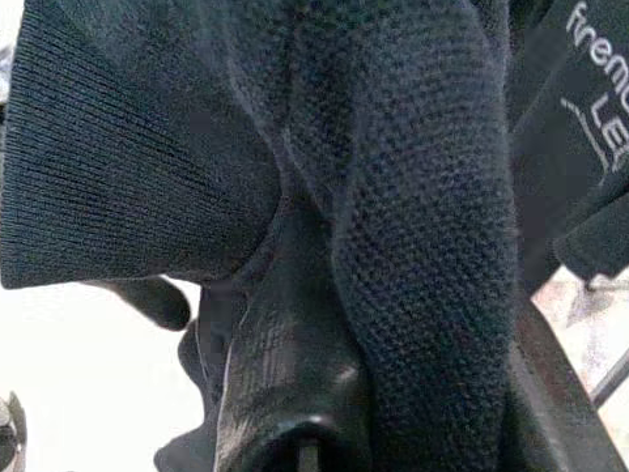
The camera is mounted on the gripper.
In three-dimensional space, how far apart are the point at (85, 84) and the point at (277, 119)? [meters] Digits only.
0.049
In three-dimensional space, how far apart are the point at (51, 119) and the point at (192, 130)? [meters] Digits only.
0.026
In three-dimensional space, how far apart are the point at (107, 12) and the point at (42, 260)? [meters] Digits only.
0.049
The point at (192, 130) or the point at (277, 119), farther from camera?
point at (192, 130)
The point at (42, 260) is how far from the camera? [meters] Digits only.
0.102
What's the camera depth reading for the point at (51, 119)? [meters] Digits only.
0.096
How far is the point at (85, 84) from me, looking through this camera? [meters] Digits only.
0.093
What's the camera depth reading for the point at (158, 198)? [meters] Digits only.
0.103
